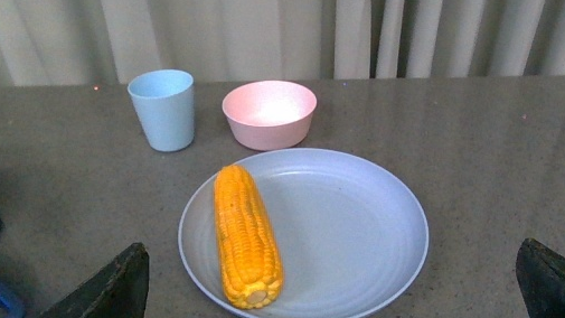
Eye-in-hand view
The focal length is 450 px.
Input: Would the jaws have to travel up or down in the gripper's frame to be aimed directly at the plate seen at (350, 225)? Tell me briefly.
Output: Move down.
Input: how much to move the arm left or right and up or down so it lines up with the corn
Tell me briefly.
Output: Jog 4.2 cm to the left and 17.2 cm down.
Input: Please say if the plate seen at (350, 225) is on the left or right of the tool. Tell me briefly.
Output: The plate? right.
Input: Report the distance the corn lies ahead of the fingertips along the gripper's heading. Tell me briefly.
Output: 17.5 cm ahead.
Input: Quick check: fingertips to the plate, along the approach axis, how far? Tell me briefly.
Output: About 25.8 cm along the axis.
